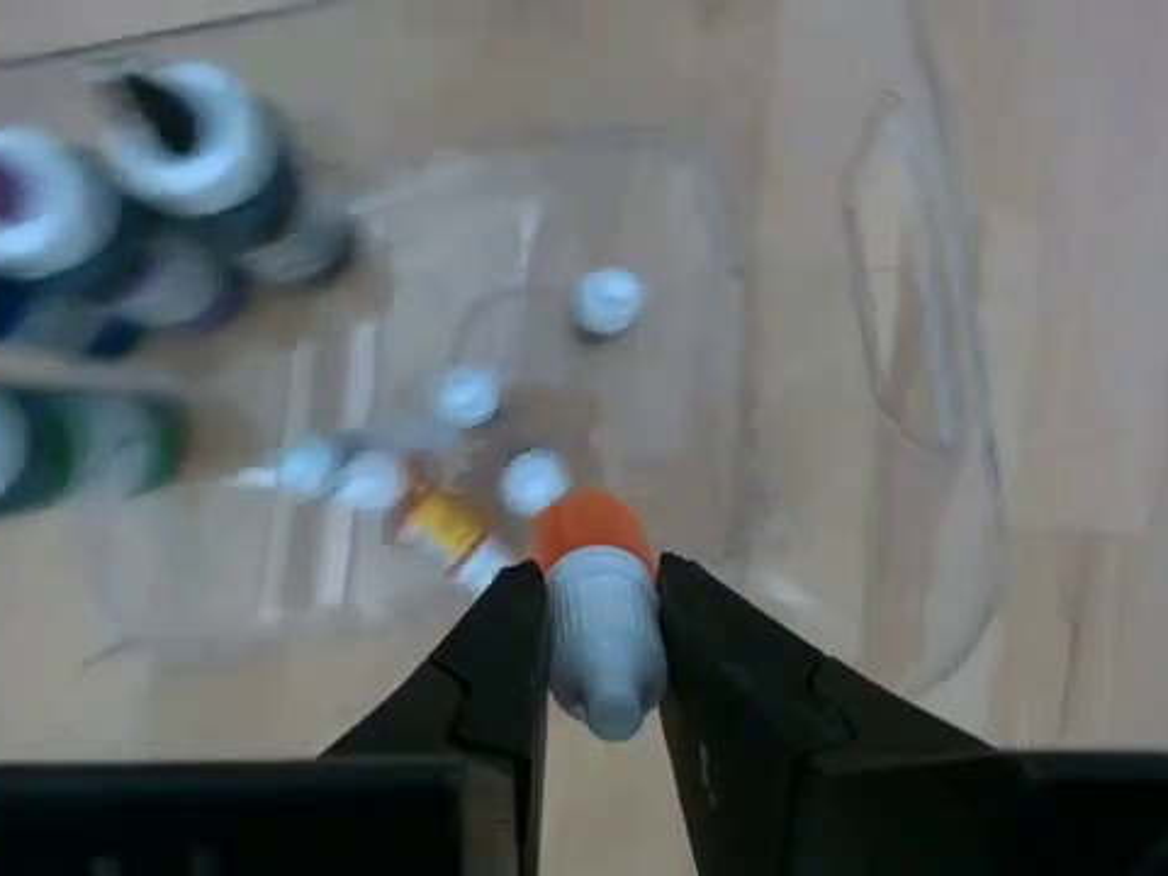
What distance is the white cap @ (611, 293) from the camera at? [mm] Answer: 217 millimetres.
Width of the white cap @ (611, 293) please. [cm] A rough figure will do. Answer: 2 centimetres.
